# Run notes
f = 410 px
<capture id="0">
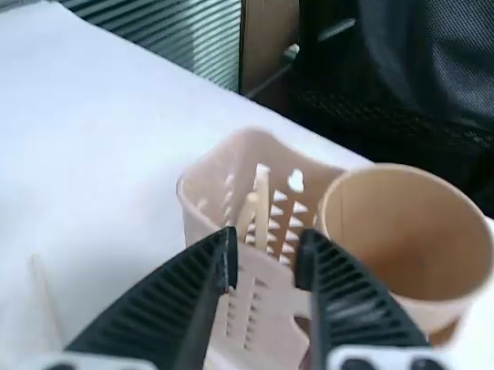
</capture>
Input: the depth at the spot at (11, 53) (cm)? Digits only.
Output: 58.1
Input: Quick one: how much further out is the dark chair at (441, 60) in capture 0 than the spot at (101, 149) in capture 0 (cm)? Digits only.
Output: 14.8
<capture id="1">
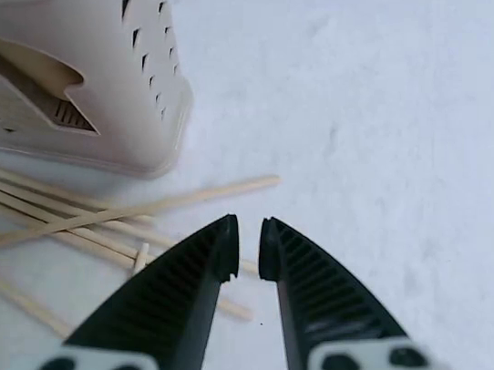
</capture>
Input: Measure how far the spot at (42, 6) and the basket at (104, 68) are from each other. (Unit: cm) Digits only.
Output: 3.7
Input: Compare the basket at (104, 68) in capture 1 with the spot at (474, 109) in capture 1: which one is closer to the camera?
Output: basket at (104, 68) in capture 1
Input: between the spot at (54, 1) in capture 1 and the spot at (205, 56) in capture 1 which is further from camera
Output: spot at (205, 56) in capture 1
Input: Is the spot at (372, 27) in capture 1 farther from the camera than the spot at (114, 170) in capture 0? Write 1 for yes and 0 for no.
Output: 0
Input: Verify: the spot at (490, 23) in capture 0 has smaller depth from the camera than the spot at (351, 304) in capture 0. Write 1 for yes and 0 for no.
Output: 0
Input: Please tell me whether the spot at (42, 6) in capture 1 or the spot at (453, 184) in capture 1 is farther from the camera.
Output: spot at (453, 184) in capture 1
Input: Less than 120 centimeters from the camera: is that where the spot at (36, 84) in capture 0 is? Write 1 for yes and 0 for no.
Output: 1
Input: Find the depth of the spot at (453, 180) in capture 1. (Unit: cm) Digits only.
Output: 26.3
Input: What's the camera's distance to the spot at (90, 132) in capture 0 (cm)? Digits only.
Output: 49.3
